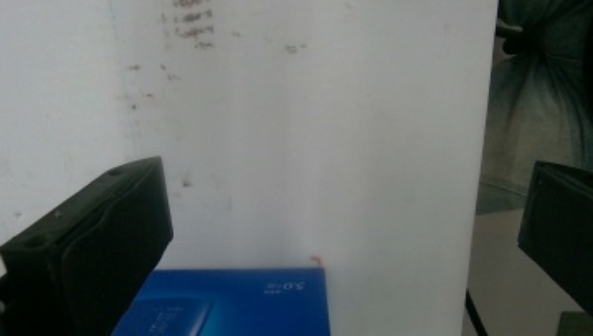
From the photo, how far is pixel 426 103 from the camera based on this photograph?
292 mm

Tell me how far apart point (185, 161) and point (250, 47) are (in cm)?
11.0

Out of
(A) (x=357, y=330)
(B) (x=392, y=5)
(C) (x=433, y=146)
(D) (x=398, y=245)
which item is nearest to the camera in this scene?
(B) (x=392, y=5)

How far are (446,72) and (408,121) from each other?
5.0 centimetres

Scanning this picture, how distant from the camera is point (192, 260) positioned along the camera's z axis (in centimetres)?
33.7

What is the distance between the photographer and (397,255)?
0.33 metres

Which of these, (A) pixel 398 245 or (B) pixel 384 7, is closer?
(B) pixel 384 7

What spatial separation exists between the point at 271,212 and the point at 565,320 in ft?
4.29

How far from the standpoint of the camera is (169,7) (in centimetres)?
27.4

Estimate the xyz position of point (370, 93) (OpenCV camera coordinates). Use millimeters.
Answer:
(61, -61, 291)

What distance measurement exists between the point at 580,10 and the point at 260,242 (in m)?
0.43

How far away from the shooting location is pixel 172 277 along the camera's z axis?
328mm

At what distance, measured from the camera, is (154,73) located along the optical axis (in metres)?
0.29

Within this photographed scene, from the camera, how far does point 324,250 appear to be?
0.33 meters

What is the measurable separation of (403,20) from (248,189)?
0.19 m

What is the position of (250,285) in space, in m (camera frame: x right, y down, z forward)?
(-0.039, 0.101, 0.314)

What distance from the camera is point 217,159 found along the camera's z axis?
1.012ft

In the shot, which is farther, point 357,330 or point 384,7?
point 357,330

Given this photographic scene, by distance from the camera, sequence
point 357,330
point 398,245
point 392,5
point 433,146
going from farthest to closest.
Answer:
point 357,330 → point 398,245 → point 433,146 → point 392,5

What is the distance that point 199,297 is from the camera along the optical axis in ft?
0.98

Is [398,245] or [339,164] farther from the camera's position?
[398,245]

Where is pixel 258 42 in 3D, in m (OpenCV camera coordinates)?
(-0.030, -0.099, 0.280)

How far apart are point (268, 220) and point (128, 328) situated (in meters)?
0.13
